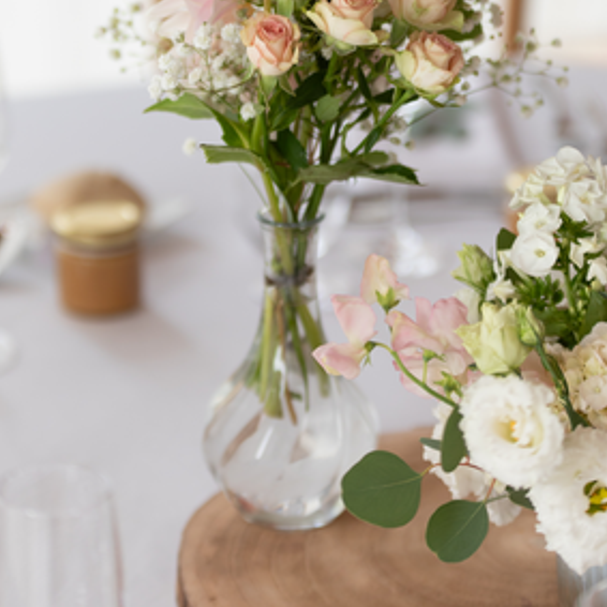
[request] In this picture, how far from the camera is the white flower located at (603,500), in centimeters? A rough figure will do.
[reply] approx. 65 centimeters
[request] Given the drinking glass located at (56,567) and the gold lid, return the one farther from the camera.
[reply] the gold lid
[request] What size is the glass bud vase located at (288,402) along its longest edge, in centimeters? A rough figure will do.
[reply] approx. 14 centimeters
